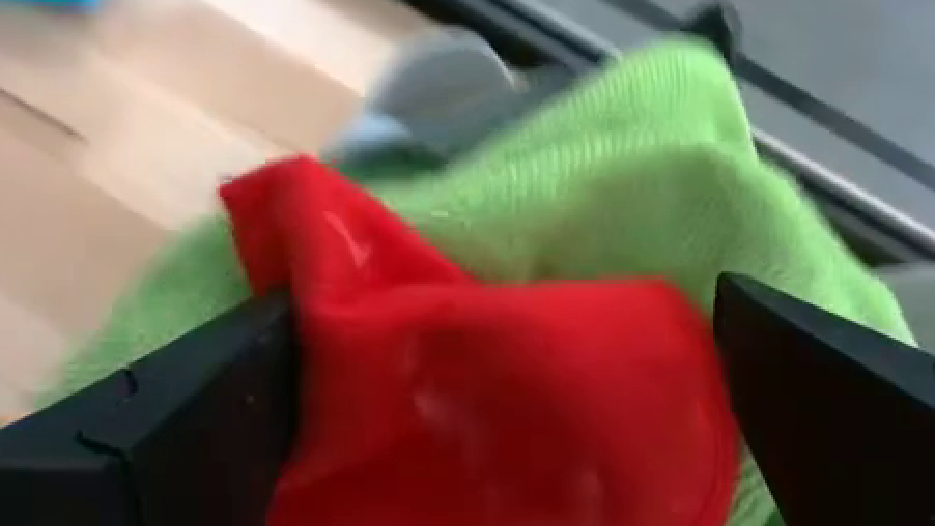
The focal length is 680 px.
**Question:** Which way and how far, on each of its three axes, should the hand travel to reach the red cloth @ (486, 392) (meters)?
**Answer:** It's 0.007 metres to the left, 0.003 metres down and 0.016 metres back.

